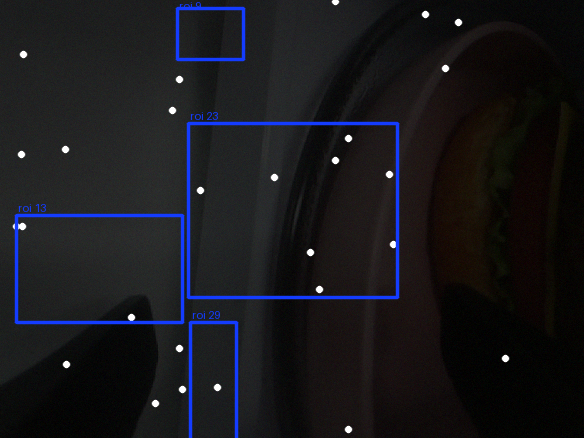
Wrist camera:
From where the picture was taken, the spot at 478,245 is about 15.9 centimetres away.
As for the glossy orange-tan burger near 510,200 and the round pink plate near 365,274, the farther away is the glossy orange-tan burger.
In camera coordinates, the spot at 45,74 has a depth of 12.0 centimetres.
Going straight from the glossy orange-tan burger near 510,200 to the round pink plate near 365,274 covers 8.0 centimetres.
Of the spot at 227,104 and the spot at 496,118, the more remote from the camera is the spot at 496,118.
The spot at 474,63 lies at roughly 16.8 centimetres from the camera.
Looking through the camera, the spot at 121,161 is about 13.5 centimetres away.
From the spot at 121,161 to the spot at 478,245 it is 12.0 centimetres.
